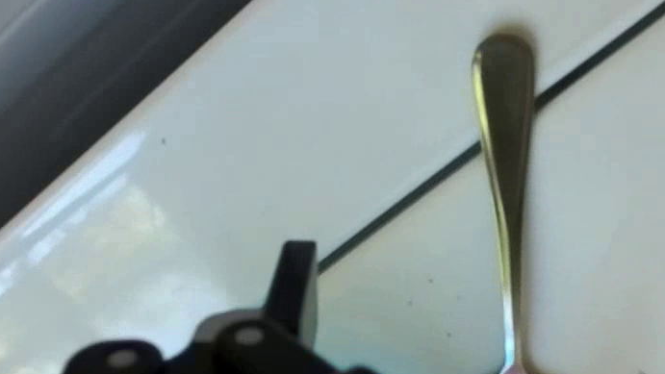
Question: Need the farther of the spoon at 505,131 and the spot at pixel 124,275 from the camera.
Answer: spot at pixel 124,275

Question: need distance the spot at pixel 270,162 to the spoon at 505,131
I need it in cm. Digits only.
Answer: 7.9

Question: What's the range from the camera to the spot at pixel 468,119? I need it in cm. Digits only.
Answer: 22.6

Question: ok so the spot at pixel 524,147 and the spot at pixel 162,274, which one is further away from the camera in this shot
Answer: spot at pixel 162,274

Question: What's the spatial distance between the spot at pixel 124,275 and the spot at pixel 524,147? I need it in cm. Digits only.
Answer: 14.9

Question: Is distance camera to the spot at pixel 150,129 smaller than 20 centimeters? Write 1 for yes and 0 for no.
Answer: 0

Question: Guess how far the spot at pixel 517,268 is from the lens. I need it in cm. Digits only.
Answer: 23.0

